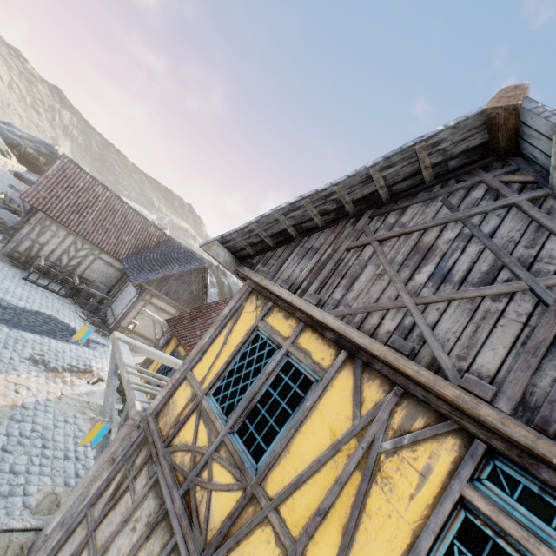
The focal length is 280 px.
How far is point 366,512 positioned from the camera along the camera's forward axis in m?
2.44

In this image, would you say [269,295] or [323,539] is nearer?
[323,539]

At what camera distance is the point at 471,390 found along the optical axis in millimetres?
2238

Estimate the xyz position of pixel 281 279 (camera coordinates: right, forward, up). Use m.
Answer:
(0.06, 4.34, -0.02)

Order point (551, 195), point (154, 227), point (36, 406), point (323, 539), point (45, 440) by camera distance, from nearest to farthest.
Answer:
point (323, 539) < point (551, 195) < point (45, 440) < point (36, 406) < point (154, 227)

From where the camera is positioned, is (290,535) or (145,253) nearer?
(290,535)

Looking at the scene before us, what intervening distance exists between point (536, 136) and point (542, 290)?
154 centimetres

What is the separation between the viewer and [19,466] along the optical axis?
5801 mm

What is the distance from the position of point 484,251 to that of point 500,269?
263 millimetres

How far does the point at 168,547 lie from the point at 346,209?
4864mm

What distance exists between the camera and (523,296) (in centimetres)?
242

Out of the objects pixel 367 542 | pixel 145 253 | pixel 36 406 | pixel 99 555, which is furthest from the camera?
pixel 145 253

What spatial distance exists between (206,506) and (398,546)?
217cm

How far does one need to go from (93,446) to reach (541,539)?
5400 millimetres

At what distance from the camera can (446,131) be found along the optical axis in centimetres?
315

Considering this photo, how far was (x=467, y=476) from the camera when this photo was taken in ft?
7.15

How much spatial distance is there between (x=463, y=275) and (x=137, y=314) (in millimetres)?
15218

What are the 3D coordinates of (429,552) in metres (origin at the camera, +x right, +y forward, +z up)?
(1.15, 2.10, -2.07)

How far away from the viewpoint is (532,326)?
2281 mm

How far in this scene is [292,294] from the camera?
13.0 ft

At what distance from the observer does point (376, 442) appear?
8.70 ft

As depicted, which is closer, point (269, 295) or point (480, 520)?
point (480, 520)

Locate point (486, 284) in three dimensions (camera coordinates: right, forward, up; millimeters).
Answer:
(1981, 2646, -62)
